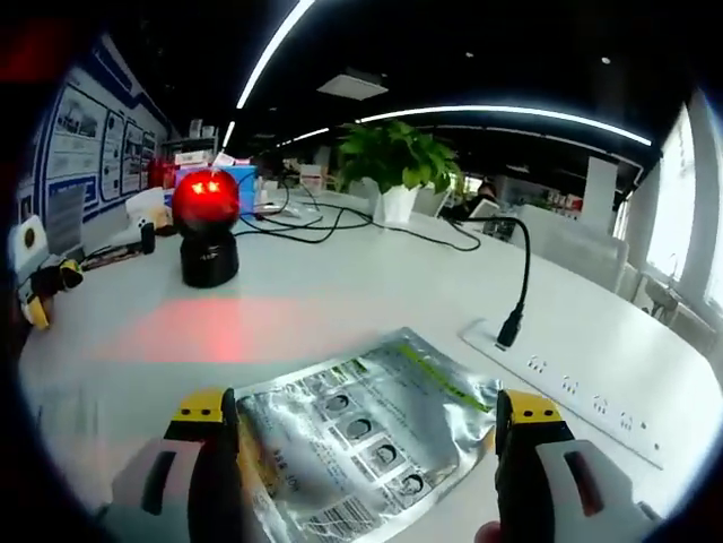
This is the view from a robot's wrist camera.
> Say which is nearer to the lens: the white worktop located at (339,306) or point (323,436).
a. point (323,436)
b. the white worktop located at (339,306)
a
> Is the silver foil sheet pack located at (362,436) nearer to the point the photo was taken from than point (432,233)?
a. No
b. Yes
b
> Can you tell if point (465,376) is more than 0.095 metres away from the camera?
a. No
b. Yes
b
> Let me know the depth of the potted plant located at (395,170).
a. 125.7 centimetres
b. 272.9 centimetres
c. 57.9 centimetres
c
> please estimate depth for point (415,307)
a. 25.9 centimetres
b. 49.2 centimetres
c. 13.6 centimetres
a
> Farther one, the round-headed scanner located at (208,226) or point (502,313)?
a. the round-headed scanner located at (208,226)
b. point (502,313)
b
